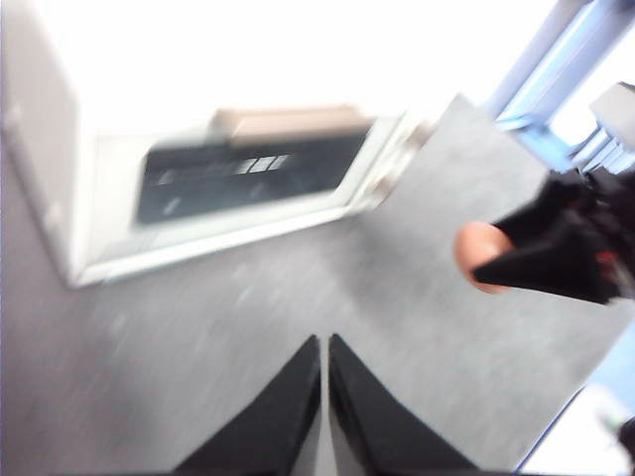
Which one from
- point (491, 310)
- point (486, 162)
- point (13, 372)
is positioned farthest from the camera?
point (486, 162)

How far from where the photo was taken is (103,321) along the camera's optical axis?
0.37 metres

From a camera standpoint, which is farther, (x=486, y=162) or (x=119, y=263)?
(x=486, y=162)

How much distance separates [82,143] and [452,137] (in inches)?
29.74

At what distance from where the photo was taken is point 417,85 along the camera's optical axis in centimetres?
42.7

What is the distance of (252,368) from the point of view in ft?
1.31

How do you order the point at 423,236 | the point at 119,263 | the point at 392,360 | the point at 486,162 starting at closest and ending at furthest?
1. the point at 119,263
2. the point at 392,360
3. the point at 423,236
4. the point at 486,162

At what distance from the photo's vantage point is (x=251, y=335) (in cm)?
42.0

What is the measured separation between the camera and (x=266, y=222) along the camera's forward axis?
466mm

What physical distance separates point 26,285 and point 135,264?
84 millimetres

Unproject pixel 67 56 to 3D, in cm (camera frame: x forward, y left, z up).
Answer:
(25.8, 14.6, 10.4)

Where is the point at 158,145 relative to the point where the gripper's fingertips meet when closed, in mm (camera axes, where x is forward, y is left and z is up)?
(180, 113, 92)

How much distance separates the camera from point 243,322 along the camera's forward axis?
0.43 metres

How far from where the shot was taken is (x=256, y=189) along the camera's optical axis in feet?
1.35

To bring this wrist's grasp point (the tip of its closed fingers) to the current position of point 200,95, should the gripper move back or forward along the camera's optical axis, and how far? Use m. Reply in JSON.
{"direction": "forward", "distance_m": 0.167}

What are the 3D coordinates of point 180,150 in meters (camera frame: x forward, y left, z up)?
(0.317, 0.102, 0.062)

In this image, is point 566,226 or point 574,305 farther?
point 574,305

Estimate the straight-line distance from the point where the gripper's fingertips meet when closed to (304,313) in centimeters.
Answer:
34.3

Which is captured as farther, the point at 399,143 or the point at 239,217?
the point at 399,143

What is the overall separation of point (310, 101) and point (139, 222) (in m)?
0.16

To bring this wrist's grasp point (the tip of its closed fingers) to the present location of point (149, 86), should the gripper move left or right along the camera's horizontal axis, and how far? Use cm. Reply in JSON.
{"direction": "left", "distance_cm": 10.3}

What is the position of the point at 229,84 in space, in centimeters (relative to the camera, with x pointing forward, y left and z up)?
(29.9, 6.3, 10.2)

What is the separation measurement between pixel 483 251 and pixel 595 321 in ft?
1.42

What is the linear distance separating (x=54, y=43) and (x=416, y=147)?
34.7 cm

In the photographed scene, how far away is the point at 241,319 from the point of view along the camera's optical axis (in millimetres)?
427

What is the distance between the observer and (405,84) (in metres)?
0.42

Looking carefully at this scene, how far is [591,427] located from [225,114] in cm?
52.4
